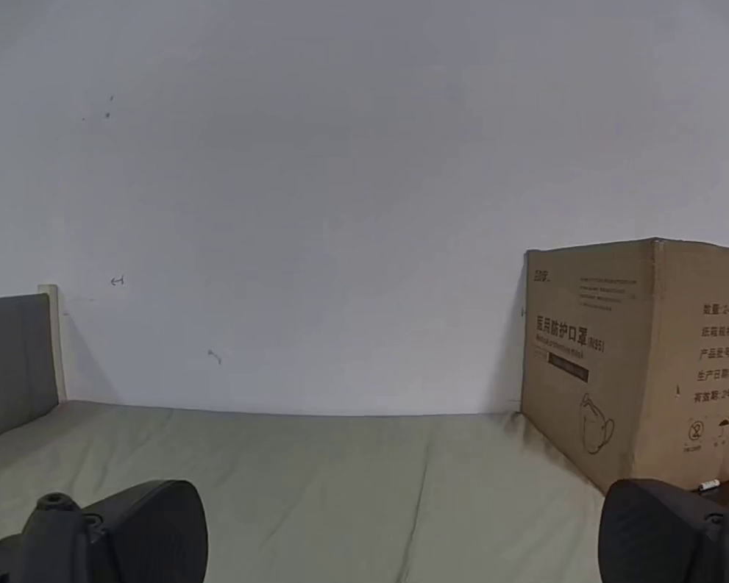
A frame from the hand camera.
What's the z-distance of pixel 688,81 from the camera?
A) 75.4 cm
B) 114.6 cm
B
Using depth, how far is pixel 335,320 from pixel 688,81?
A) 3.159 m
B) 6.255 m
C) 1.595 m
C
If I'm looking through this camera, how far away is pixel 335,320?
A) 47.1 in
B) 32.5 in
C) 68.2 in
A
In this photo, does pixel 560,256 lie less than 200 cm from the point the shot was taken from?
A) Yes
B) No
A
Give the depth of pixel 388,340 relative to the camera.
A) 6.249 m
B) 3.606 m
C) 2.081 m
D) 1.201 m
D
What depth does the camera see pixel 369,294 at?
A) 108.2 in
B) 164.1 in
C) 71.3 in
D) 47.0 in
D
